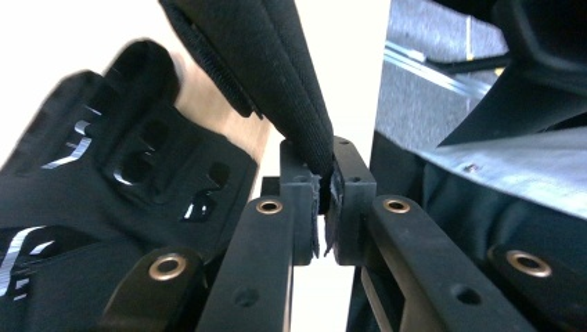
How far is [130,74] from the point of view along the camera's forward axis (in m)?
0.142

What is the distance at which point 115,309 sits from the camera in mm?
48

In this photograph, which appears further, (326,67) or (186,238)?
(326,67)

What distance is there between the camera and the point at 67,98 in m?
0.121

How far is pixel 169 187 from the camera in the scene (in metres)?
0.107

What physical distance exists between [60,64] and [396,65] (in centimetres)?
109.5

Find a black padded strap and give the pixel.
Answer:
[291, 62]

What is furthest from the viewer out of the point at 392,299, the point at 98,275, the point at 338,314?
the point at 338,314

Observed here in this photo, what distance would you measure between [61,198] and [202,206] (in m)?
0.044

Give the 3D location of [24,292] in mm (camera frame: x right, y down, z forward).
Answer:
(-76, 36, 85)

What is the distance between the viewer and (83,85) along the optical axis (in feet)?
0.413

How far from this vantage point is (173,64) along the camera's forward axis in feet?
0.525

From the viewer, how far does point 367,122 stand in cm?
18.4

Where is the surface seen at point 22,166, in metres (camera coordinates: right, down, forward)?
(-0.093, 0.000, 0.103)

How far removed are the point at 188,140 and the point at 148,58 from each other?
6.0 centimetres

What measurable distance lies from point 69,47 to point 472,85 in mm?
1299

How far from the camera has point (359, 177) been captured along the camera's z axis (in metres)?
0.084

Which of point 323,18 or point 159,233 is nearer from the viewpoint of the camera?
point 159,233
